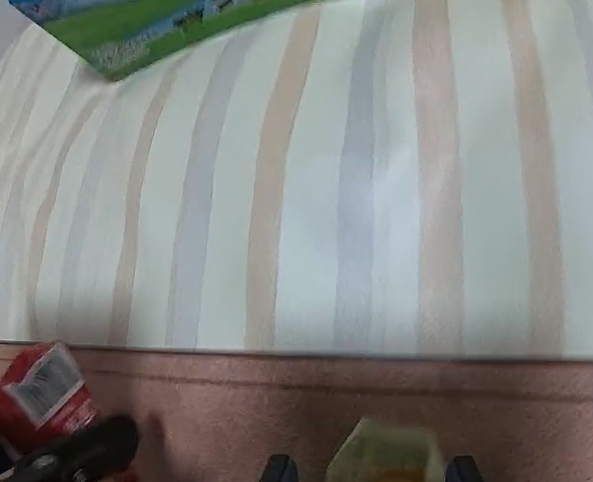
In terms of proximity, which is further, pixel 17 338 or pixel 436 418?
pixel 17 338

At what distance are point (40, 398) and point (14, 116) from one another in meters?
0.28

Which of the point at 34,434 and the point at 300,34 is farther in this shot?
the point at 300,34

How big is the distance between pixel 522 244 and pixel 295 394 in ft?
0.29

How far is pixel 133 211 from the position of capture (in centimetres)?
20.5

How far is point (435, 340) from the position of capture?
0.435ft

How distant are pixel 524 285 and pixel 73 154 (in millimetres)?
250

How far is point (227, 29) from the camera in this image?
0.25 meters

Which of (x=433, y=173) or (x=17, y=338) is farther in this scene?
(x=17, y=338)

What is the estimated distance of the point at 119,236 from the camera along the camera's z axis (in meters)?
0.20

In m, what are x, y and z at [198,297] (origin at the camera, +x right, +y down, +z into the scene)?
(-0.038, 0.021, 0.174)

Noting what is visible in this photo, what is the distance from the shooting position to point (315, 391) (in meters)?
0.14

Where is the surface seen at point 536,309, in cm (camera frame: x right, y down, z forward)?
(7.2, 1.9, 12.3)

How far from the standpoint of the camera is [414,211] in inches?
5.89

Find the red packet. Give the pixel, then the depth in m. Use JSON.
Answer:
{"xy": [36, 397], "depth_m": 0.136}

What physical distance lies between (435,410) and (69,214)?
0.694 feet

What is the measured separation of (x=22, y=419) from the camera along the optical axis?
0.13m

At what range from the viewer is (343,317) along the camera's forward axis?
0.15 m
